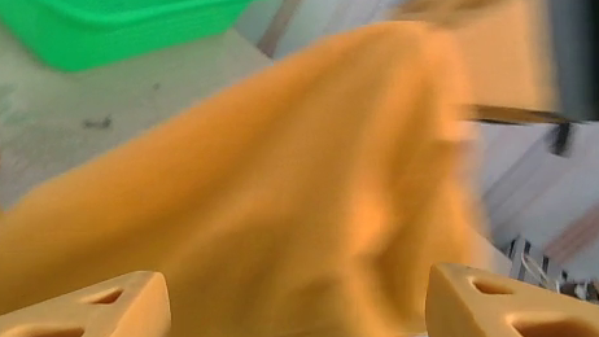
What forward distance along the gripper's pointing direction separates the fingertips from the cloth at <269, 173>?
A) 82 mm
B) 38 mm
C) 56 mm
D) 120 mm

B

